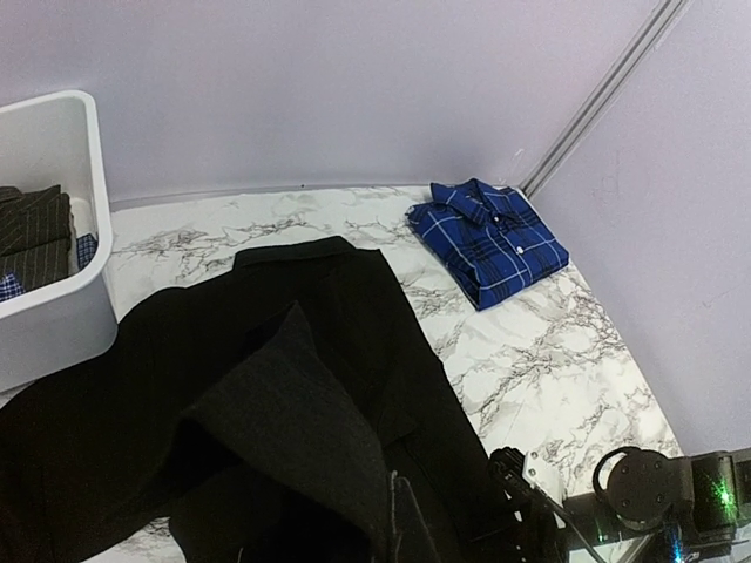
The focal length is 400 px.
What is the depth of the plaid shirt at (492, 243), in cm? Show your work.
Real size ≈ 21.0 cm
Edge pixels: (446, 186), (526, 285)
Size in pixels = √((526 − 446)² + (285 − 186)²) = 127 px
Distance = focal length × real size / size in pixels = 400 × 21.0 / 127 = 66.1 cm
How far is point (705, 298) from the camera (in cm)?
56.3
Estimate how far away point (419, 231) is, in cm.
60.6
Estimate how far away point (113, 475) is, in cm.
28.1
